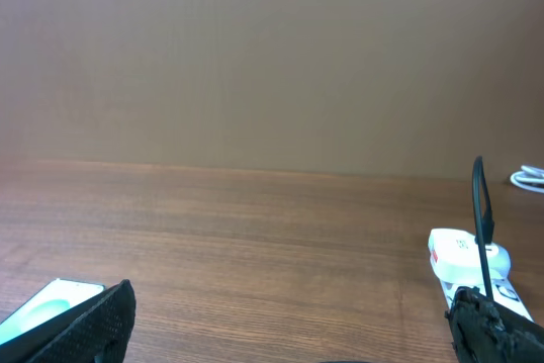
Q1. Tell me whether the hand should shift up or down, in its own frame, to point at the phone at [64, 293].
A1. down

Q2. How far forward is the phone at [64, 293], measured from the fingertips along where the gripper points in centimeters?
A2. 18.8

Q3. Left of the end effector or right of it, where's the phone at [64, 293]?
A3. left

